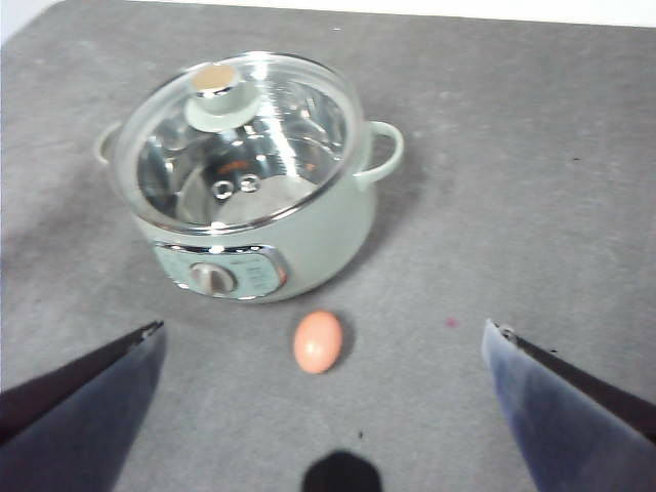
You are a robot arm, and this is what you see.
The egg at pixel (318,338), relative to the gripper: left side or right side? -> It's left for the egg at pixel (318,338).
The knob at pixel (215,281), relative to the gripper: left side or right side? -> It's left for the knob at pixel (215,281).
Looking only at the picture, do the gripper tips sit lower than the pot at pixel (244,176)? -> Yep.
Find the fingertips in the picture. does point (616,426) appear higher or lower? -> In the picture, point (616,426) appears lower than the fingertips.
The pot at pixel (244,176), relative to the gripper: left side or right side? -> It's left for the pot at pixel (244,176).
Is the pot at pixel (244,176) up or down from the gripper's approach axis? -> In the tool frame, pointing straight at the pot at pixel (244,176) requires the gripper to move down.
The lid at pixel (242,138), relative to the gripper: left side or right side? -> It's left for the lid at pixel (242,138).
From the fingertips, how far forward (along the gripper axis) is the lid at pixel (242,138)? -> About 395 mm.
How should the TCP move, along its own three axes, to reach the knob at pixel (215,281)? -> Move 103 mm left, 102 mm down and 246 mm forward.
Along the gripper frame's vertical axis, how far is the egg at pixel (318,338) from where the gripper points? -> The up/down move of the end effector in its own frame that lines it up with the egg at pixel (318,338) is 153 mm down.
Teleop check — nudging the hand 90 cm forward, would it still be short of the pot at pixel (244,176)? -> Nope.
